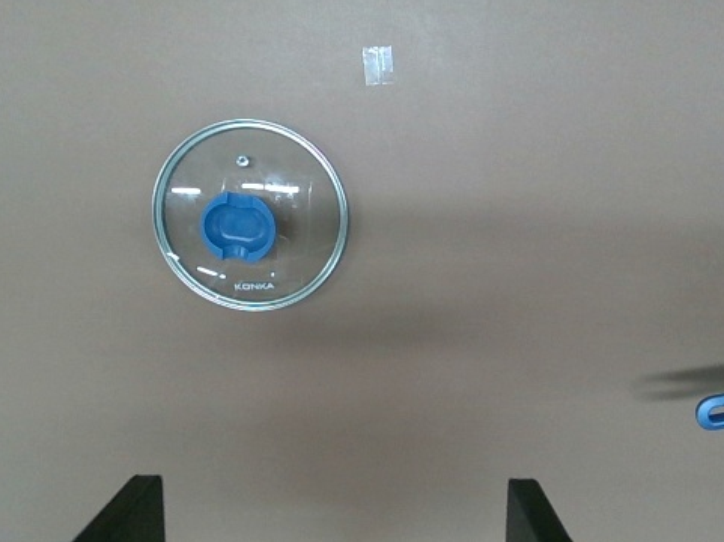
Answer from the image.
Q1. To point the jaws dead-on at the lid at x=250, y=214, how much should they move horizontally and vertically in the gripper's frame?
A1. The gripper should go 9cm left and 8cm up.

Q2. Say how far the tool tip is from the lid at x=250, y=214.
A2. It's 33cm.

